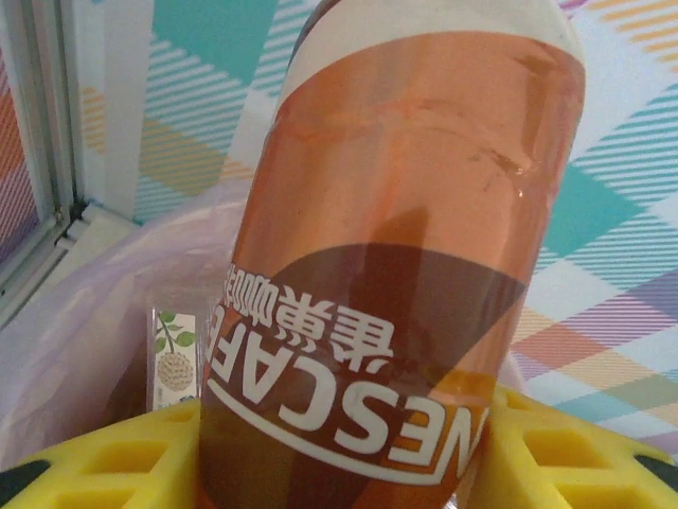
**camera distance: the surface at 399,73 less than the surface at 611,308? Answer yes or no.**
Yes

**Tell me the distance from the viewpoint to the brown bottle at pixel 402,265. Measure in cm. Use a full sentence.**
Looking through the camera, the brown bottle at pixel 402,265 is about 6.0 centimetres away.

**depth from camera for the surface at 390,361
Measure in cm. Use a full sentence.**
The estimated depth of the surface at 390,361 from the camera is 5.9 centimetres.

**camera to the surface at 249,20 distance pls
Measure in cm. Use a full sentence.**
Looking through the camera, the surface at 249,20 is about 30.9 centimetres away.

